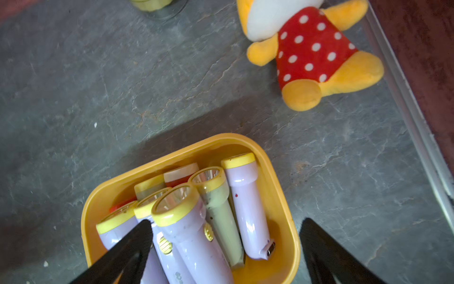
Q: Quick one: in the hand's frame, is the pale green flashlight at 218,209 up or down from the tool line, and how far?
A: Down by 6.1 cm
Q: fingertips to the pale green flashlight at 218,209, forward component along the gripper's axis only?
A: 6.8 cm
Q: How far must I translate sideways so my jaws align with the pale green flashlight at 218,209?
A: Left by 0.8 cm
